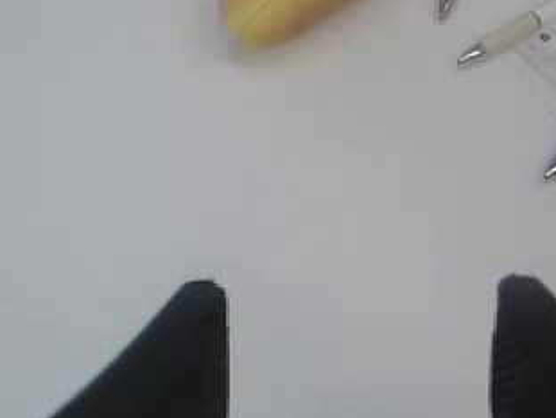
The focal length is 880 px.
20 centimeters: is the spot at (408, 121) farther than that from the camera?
yep
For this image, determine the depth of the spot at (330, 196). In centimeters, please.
42.1 centimeters
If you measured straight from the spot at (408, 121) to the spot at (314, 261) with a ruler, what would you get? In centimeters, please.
9.3 centimeters
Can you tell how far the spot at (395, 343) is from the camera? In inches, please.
15.0 inches
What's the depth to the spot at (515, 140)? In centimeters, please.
43.5 centimeters
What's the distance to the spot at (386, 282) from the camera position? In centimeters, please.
39.7 centimeters
